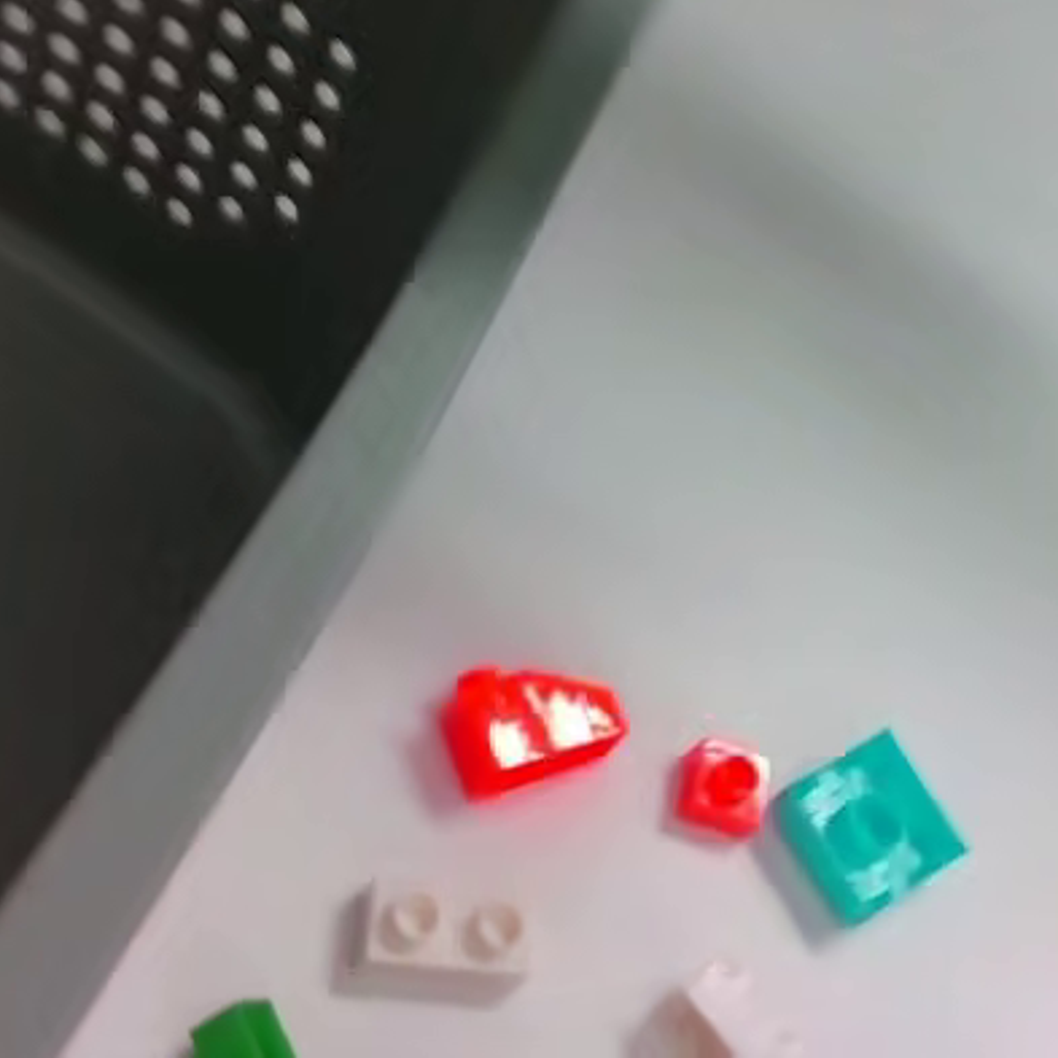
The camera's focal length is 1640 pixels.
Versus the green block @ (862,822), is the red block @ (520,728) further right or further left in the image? Left
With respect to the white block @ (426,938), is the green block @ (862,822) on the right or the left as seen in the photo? Right
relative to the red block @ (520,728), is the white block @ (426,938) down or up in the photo Down
